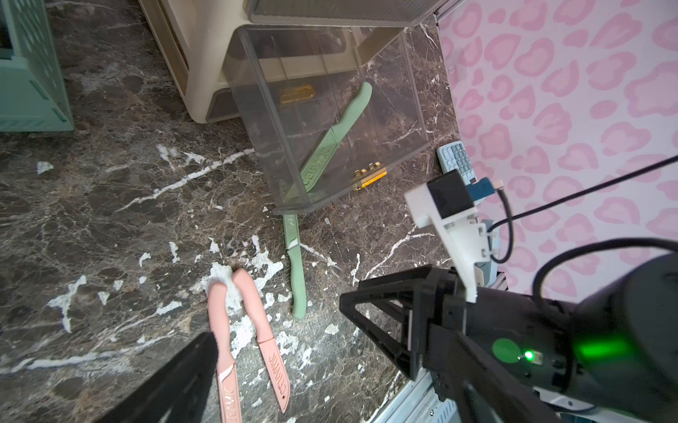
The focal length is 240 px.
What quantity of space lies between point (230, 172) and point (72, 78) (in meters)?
0.149

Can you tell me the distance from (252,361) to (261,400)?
0.146ft

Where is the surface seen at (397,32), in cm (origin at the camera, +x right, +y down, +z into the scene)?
(6.9, -17.4, 24.5)

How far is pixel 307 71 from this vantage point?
0.808ft

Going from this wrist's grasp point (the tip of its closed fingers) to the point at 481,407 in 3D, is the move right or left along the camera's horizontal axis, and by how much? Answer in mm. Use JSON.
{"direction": "right", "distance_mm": 50}

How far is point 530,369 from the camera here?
0.496ft

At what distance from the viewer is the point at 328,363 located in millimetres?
331

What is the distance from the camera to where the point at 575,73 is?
1.686ft

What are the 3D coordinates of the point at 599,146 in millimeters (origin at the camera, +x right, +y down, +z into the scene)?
(584, -132, 513)

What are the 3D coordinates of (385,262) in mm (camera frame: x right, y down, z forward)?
(96, 84, 416)

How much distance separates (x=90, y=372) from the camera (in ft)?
0.654

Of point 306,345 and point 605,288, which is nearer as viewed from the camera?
point 605,288

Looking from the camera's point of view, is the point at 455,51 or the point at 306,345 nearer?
the point at 306,345

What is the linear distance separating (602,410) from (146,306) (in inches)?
13.46

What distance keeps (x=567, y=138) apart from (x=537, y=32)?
0.237m

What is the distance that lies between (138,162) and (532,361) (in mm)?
355

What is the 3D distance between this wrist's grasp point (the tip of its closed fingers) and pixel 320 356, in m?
0.267

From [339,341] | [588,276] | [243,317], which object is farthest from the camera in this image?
[588,276]

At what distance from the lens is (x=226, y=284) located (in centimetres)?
26.6

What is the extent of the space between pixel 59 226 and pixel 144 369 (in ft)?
0.456

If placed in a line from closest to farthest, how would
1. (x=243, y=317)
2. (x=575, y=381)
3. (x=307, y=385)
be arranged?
(x=575, y=381) < (x=243, y=317) < (x=307, y=385)

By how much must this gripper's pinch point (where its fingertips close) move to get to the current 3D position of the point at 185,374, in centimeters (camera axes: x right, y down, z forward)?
(-4.6, -0.2, -2.0)

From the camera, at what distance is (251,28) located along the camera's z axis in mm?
152

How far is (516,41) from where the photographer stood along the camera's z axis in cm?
57.4

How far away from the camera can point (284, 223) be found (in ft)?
1.018

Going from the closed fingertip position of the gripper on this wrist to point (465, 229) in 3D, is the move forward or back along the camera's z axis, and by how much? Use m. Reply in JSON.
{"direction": "forward", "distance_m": 0.083}

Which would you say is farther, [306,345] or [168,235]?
[306,345]
